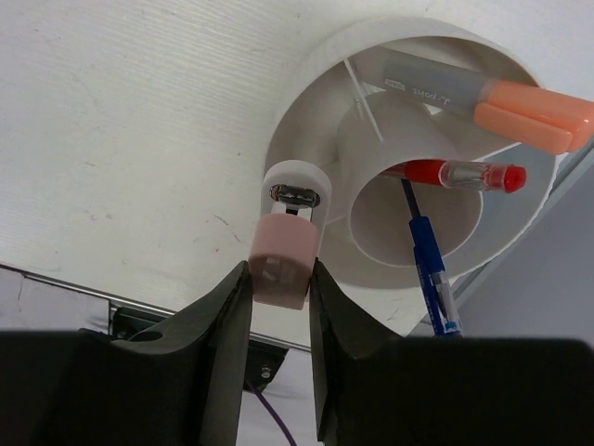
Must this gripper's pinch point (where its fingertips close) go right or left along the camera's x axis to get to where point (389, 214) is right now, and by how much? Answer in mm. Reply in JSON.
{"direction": "right", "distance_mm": 57}

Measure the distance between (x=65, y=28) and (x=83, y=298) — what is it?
0.272 metres

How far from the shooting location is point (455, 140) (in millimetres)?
190

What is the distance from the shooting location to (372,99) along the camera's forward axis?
20.8 cm

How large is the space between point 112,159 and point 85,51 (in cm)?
8.0

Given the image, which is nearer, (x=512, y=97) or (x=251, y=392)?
(x=512, y=97)

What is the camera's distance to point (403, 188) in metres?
0.202

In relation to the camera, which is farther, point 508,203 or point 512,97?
point 508,203

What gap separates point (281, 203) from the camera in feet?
0.460

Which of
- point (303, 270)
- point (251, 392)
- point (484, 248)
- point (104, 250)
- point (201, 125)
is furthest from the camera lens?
point (251, 392)

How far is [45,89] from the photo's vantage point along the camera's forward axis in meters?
0.260

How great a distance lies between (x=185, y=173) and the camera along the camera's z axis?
0.296 meters

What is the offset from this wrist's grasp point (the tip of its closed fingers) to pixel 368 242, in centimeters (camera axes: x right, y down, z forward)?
(4.3, -1.0, 3.7)

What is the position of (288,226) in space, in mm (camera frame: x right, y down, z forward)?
(-3, -1, 131)

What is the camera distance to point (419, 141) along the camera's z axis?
0.161 m

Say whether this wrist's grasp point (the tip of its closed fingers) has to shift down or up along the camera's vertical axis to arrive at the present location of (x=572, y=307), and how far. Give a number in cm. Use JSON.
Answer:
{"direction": "down", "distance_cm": 4.9}

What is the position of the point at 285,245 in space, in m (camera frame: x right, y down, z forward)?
(-0.004, 0.006, 0.127)

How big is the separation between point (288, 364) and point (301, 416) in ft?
0.453

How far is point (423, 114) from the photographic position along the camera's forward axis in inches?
7.46

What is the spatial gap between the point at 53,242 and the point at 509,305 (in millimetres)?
451

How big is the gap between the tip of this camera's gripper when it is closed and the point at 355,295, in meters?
0.240

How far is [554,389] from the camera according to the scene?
0.103 feet

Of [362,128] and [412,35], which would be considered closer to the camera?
[412,35]

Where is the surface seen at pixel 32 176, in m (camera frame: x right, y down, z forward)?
(-0.224, -0.044, 0.304)

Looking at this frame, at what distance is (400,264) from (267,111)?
148 millimetres

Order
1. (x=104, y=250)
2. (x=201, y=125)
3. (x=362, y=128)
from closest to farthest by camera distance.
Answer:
1. (x=362, y=128)
2. (x=201, y=125)
3. (x=104, y=250)

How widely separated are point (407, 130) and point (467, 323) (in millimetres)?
312
